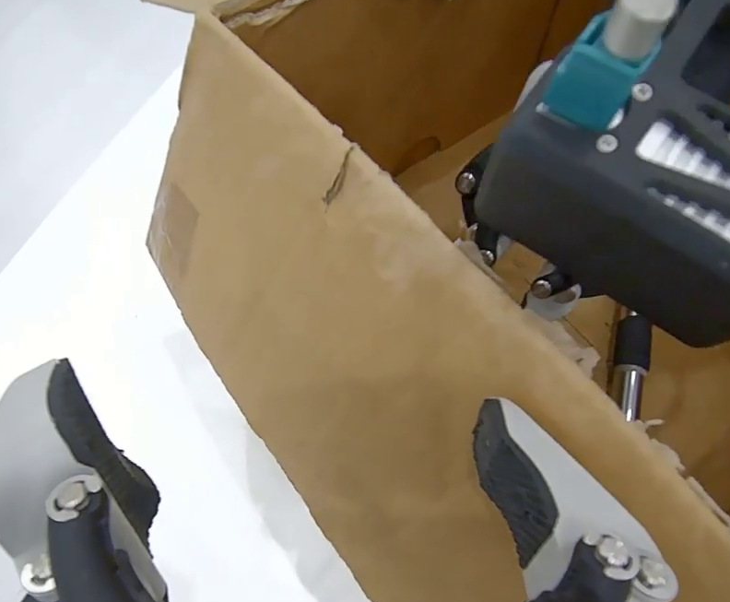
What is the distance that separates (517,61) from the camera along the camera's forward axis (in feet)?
1.084

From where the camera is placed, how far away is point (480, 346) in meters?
0.123

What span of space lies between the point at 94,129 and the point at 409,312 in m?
1.475

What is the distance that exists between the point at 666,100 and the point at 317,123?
89mm

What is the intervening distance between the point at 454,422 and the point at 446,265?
4.6 centimetres

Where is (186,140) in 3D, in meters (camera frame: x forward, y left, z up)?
(0.196, 0.078, 0.070)

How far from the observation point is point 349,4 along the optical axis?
21.5 cm

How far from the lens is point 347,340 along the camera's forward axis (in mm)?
156

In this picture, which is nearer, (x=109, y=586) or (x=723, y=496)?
(x=109, y=586)

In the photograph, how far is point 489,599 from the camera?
5.32 inches

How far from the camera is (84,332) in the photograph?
292 millimetres

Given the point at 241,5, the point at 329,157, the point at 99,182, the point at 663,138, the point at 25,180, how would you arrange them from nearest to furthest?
the point at 663,138 → the point at 329,157 → the point at 241,5 → the point at 99,182 → the point at 25,180

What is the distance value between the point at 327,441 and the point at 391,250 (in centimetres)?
8.5

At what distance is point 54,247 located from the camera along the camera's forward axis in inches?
12.78

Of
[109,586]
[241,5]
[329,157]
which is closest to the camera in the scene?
[109,586]

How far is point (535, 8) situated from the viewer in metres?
0.305

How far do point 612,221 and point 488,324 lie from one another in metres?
0.036

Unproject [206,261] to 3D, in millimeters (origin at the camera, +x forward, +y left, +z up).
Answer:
(204, 74, 19)

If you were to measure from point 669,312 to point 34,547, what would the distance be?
0.469 feet

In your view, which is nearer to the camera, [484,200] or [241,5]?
[484,200]

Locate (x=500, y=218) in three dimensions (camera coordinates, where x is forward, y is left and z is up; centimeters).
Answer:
(12.1, -3.4, 2.0)

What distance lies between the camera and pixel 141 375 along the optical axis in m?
0.277
